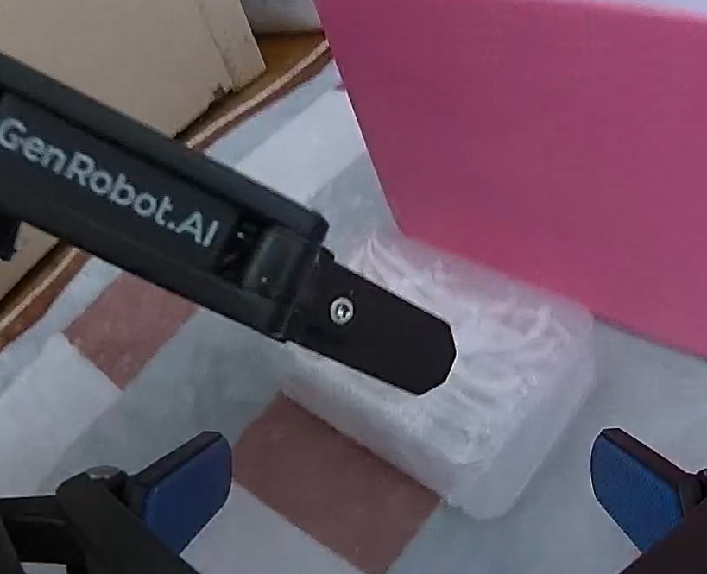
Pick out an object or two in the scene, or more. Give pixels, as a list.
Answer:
- clear box (487, 403)

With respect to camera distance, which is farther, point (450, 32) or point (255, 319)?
point (450, 32)

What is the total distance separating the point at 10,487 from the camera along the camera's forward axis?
227 mm

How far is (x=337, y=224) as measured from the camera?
274 mm

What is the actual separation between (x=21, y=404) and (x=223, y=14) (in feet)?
0.890

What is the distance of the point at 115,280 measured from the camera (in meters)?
0.302

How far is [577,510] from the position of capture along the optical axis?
0.517ft

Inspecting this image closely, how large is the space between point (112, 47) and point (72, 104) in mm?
301

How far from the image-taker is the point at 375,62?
181mm

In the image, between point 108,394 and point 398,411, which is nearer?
point 398,411

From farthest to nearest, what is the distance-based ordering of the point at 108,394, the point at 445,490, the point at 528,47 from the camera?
1. the point at 108,394
2. the point at 445,490
3. the point at 528,47

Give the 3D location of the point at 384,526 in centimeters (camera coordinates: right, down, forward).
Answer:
(0.8, 6.8, 17.3)

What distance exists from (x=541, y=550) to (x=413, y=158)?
0.125 metres

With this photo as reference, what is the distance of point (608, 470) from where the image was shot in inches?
4.52

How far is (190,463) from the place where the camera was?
0.111 metres

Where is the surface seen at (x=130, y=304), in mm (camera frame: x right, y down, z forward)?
(-102, 8, 283)

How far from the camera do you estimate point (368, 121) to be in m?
0.204

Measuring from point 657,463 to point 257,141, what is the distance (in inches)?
11.54
